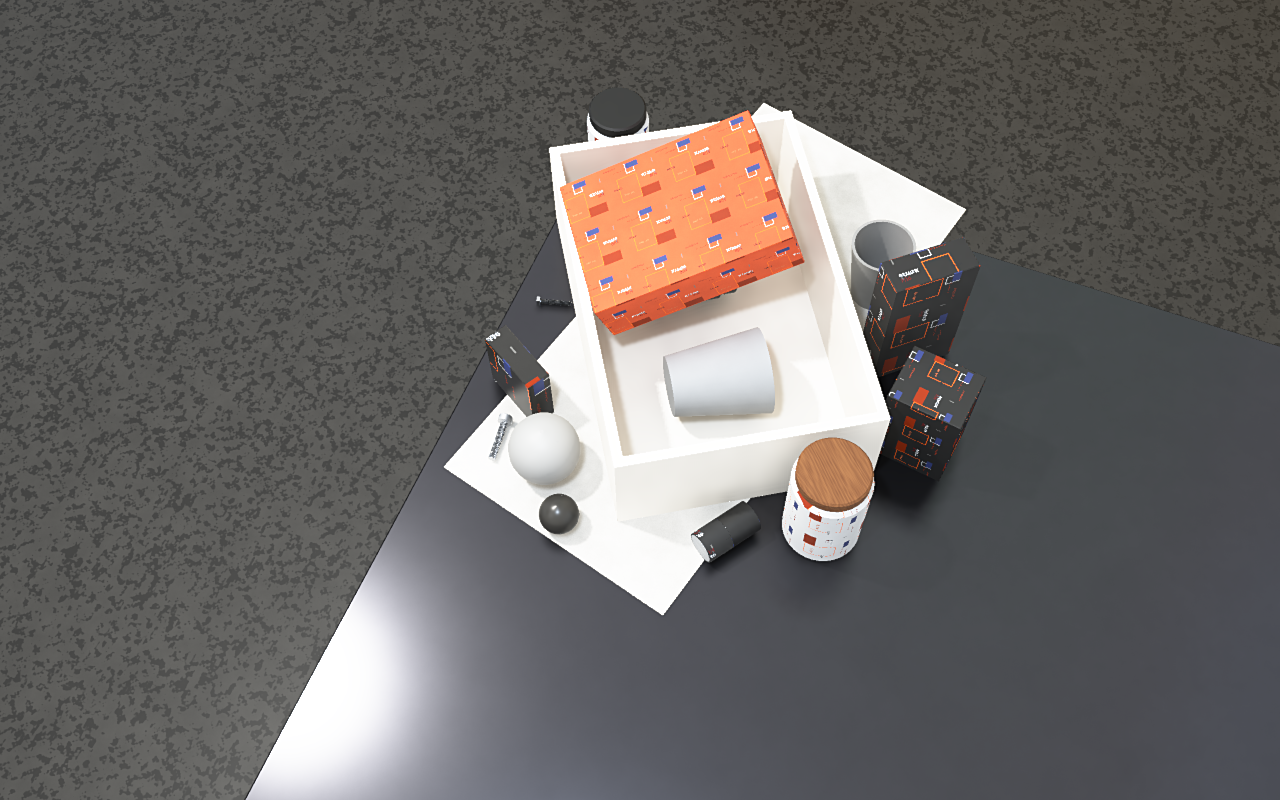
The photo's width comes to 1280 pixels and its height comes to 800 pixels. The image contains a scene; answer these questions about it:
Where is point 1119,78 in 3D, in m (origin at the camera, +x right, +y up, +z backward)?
(0.919, 0.616, -2.584)

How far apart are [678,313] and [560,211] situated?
6.59 inches

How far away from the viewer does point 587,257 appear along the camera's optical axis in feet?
4.37

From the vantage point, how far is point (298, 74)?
2.61 m

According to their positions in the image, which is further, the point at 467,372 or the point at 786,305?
the point at 467,372

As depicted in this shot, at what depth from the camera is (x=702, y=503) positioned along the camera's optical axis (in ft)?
4.37

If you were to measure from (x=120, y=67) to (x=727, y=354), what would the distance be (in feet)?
5.91

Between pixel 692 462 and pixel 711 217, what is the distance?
0.24 meters

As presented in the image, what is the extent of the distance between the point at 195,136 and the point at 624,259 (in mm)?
1512

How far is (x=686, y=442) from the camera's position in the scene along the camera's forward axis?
4.498 feet

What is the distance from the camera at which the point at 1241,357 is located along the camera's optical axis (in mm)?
1419

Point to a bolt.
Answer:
(503,425)

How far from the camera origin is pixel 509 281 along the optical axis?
2.37m

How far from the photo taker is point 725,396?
1324mm

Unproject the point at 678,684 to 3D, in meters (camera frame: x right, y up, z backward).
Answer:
(0.036, -0.264, -1.252)

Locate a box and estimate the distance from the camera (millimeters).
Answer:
(680, 224), 1312 millimeters

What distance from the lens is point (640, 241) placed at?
1.32 meters

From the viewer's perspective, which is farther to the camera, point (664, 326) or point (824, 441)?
point (664, 326)

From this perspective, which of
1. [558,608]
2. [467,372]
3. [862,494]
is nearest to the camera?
[862,494]
